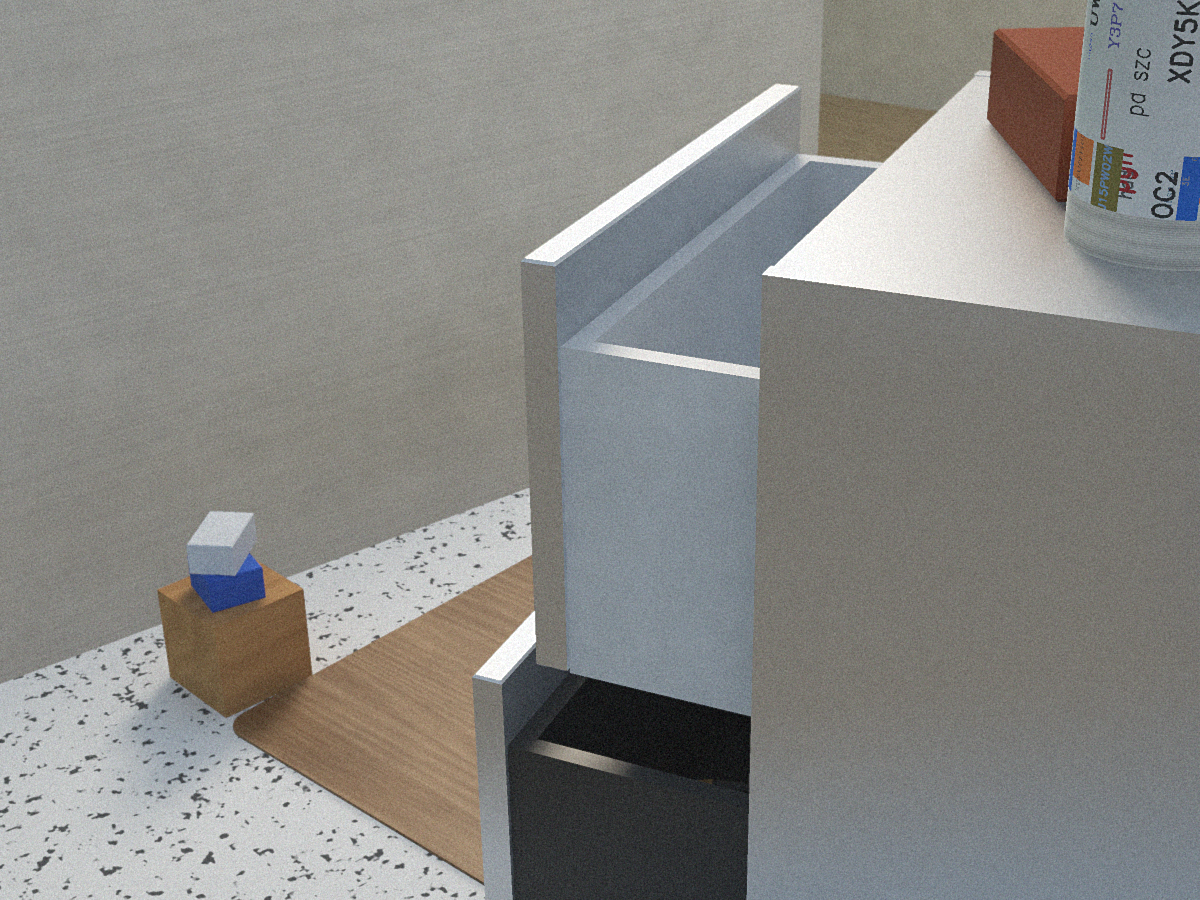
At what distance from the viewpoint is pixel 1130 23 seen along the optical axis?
1.553 ft

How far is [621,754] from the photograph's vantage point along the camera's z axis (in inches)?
28.34

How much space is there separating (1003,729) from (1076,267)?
0.140 m

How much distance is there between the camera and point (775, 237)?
2.317 ft

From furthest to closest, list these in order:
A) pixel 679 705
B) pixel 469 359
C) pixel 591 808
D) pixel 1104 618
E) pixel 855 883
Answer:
pixel 469 359 → pixel 679 705 → pixel 591 808 → pixel 855 883 → pixel 1104 618

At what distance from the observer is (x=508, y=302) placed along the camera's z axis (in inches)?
50.38

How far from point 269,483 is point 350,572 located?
209mm

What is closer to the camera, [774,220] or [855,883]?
[855,883]

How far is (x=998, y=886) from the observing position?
1.798ft

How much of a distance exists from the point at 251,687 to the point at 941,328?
51.4 centimetres

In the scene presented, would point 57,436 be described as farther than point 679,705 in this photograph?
Yes

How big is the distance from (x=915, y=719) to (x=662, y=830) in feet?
0.400

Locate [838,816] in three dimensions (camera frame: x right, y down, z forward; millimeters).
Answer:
(78, 119, 564)

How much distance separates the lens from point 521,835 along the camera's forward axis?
2.122ft

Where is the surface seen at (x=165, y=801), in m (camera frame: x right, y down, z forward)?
(-0.205, 0.166, 0.820)

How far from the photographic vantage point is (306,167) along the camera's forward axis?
1.134m

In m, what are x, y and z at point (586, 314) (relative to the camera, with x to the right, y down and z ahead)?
(-0.004, -0.044, 0.566)

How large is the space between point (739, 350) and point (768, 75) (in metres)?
0.732

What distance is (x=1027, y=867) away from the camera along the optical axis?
54.0 cm

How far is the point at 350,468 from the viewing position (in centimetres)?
123.9

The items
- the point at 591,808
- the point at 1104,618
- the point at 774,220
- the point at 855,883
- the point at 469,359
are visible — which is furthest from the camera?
the point at 469,359

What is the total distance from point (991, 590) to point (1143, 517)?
0.167 feet

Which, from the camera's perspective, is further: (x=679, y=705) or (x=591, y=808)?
(x=679, y=705)
